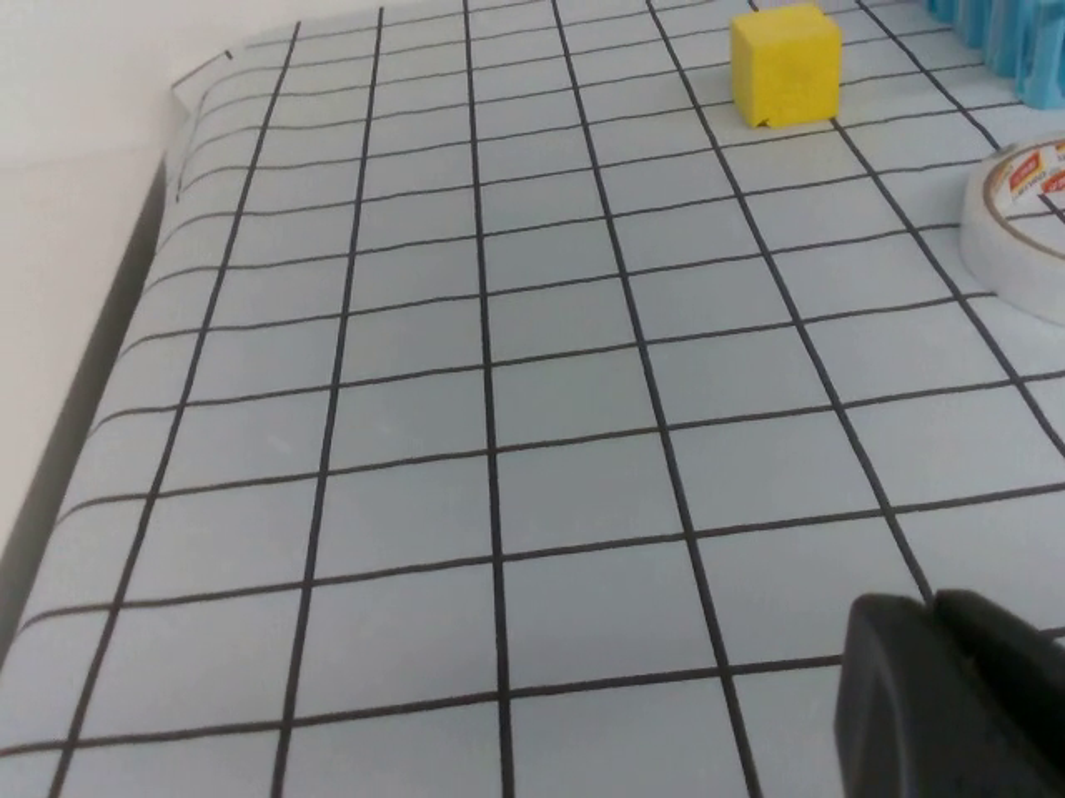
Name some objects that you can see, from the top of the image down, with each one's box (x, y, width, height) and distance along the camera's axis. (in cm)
1. light blue plastic object: [983, 0, 50, 78], 41.8 cm
2. yellow cube: [731, 3, 111, 125], 40.6 cm
3. white tape roll: [960, 133, 105, 193], 30.7 cm

